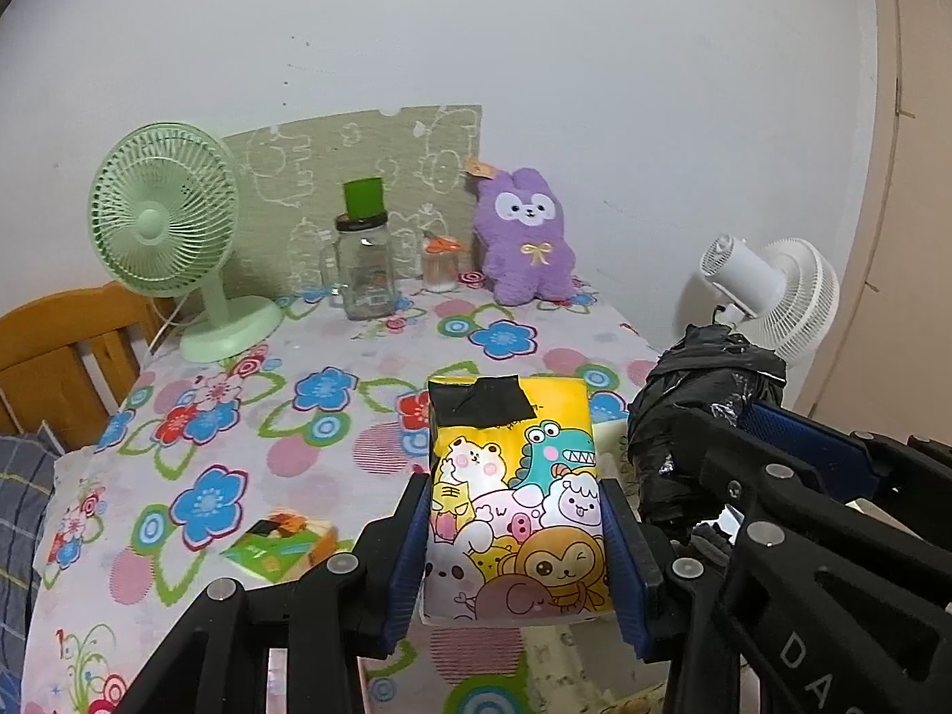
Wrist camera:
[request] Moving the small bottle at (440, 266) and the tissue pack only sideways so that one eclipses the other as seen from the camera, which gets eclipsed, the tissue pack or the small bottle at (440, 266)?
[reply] the small bottle
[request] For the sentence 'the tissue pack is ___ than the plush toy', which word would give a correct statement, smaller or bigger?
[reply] smaller
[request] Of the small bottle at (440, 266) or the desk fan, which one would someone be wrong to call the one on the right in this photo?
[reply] the desk fan
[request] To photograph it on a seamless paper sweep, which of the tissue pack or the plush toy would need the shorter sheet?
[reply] the tissue pack
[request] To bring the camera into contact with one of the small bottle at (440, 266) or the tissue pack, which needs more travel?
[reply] the small bottle
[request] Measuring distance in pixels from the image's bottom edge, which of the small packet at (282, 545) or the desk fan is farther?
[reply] the desk fan
